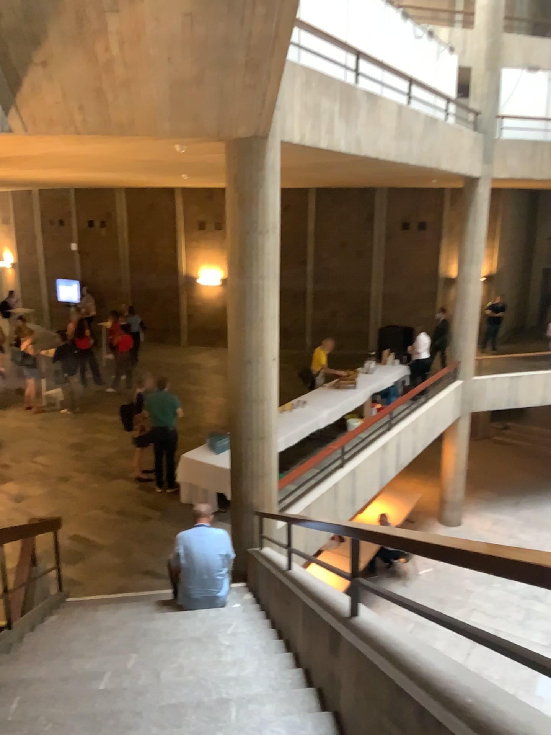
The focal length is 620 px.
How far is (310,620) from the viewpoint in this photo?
3279 millimetres

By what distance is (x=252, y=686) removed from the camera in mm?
3186

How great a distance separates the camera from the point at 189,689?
3188mm

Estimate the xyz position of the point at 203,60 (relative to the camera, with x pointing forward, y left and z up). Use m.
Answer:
(4.53, 0.52, 2.20)

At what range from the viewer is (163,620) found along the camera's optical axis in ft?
15.6

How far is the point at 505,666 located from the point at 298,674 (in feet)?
6.13

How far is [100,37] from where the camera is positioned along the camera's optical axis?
4316 millimetres

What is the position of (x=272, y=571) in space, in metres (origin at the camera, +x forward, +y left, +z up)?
(4.48, 0.01, -1.54)

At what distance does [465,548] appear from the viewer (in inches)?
60.6

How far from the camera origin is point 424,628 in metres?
2.31

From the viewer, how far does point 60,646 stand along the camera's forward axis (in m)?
4.18

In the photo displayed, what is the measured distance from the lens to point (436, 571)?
7.74ft

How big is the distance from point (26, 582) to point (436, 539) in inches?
161

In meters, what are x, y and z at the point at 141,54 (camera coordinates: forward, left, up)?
(4.47, 0.97, 2.21)

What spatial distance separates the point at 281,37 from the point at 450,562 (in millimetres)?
4103
